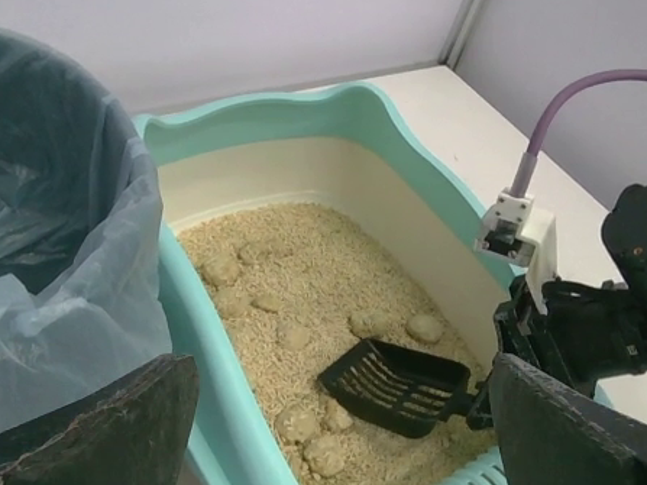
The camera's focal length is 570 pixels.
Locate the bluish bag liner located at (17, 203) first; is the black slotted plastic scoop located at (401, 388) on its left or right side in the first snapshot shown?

right

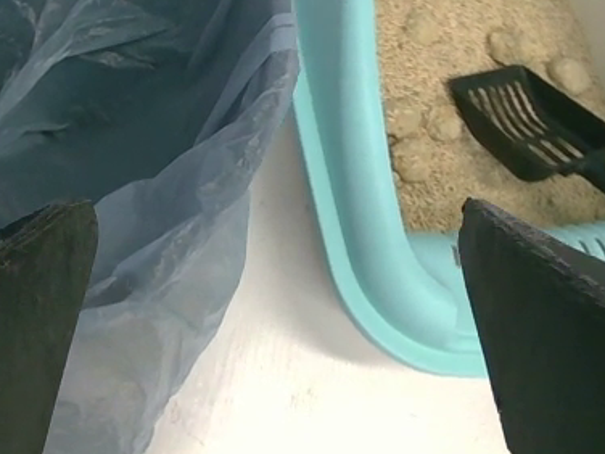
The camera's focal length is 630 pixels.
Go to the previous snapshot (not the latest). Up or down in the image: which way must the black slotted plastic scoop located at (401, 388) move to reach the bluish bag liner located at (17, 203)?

up

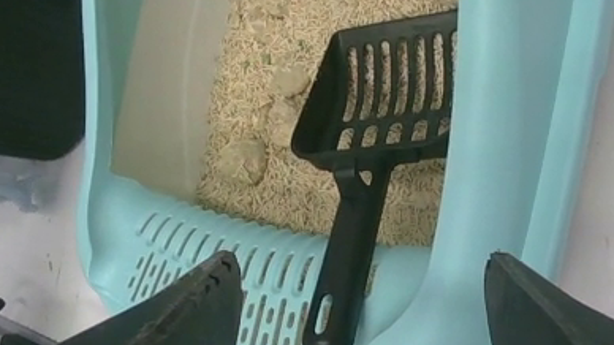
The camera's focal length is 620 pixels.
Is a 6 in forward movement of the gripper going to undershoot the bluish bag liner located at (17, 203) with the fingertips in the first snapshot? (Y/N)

Y.

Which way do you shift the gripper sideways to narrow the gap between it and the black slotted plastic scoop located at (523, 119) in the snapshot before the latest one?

right

